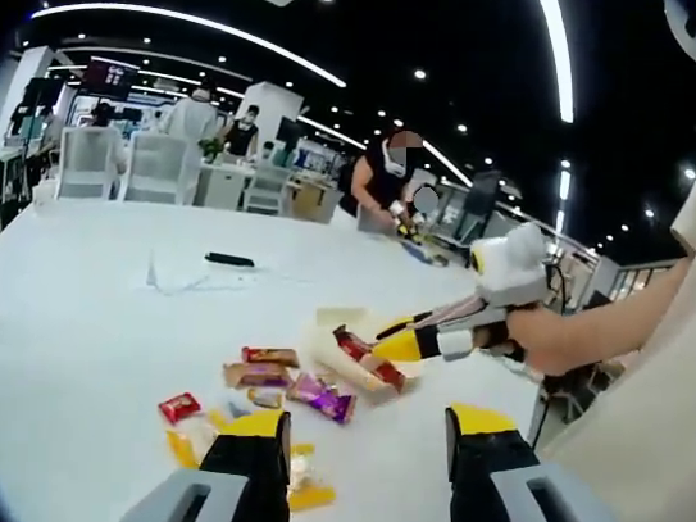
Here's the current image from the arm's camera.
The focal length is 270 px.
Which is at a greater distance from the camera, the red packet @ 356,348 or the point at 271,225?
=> point at 271,225
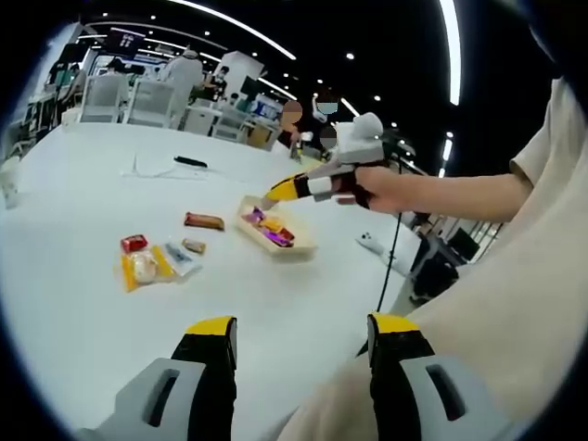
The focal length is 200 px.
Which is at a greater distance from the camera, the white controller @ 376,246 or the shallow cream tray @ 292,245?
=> white controller
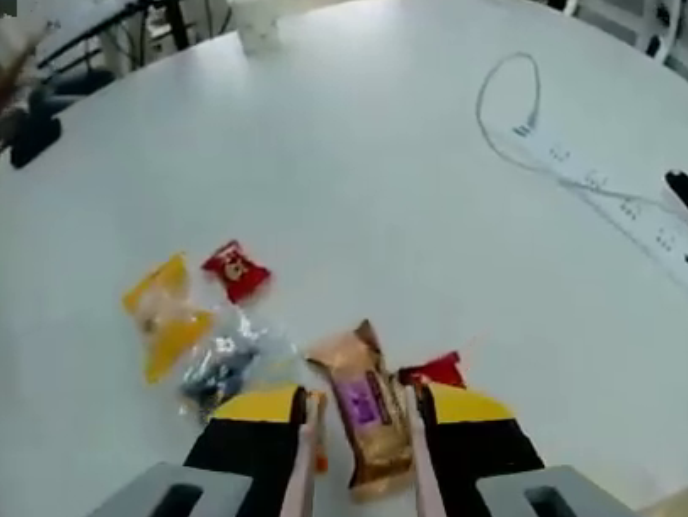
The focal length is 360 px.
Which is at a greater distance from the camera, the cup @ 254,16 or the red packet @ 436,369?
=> cup
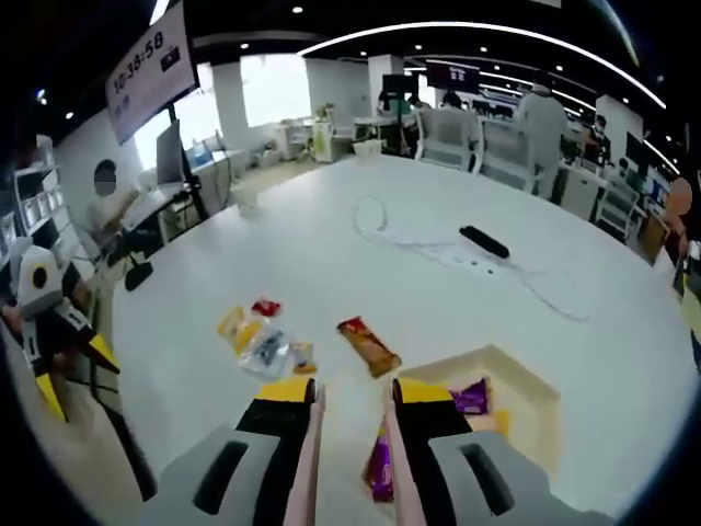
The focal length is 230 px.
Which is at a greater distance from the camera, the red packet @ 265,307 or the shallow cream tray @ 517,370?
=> red packet
